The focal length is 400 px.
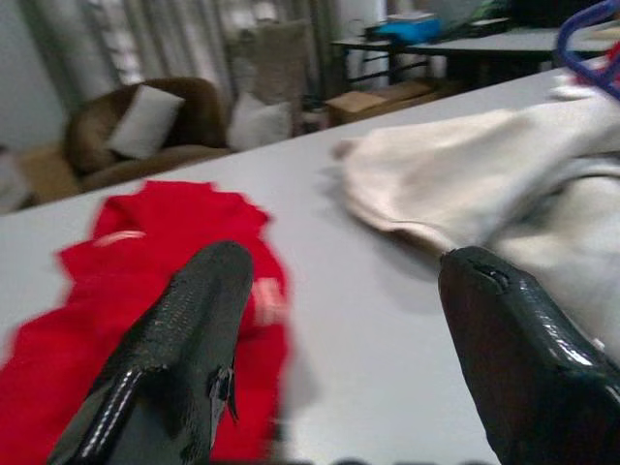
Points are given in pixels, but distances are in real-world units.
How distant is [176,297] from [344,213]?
0.37m

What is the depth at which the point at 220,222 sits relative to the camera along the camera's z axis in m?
0.37

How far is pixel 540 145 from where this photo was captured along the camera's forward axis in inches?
11.55

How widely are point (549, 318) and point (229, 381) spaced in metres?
0.06

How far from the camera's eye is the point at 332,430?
0.686 ft

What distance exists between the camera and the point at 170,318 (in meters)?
0.06

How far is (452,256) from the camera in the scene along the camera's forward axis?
0.302ft

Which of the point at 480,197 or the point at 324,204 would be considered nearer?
the point at 480,197

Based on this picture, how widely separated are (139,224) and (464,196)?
29.7 centimetres

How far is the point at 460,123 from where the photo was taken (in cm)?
38.9

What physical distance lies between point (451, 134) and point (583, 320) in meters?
0.21

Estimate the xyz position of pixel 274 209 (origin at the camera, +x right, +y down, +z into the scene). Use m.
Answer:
(-0.046, -0.027, 0.466)

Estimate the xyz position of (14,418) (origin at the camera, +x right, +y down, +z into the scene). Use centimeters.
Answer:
(-14.8, 9.2, 19.4)

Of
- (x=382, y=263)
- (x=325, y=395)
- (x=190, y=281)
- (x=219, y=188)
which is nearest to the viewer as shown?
(x=190, y=281)

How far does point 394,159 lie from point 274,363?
0.863 feet

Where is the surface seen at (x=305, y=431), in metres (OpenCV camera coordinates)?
(-0.004, 0.107, 0.210)

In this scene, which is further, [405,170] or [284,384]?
[405,170]

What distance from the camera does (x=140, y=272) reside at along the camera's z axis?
10.94 inches

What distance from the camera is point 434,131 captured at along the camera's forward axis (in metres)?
0.41

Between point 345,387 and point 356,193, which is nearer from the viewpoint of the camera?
point 345,387

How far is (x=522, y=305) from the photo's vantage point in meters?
0.07

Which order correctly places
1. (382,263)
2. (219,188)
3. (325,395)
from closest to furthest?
(325,395)
(382,263)
(219,188)

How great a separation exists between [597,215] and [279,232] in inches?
10.73
